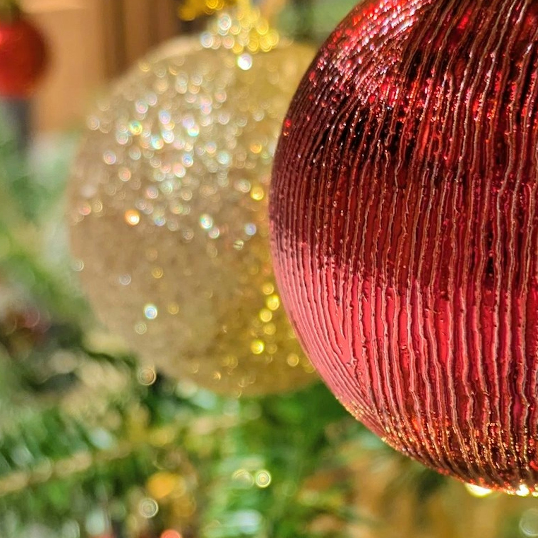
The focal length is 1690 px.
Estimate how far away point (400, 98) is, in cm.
26.5
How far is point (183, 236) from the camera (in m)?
0.351
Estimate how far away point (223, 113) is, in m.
0.350
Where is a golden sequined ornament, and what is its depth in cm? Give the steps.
Location: (191, 208)
Endpoints: (191, 37), (191, 382)
Apparent span = 382 - 37 = 345 px
Actual span ≈ 7.2 cm
Distance from the camera = focal length · actual span / apparent span = 1690 · 7.2 / 345 = 35.3 cm
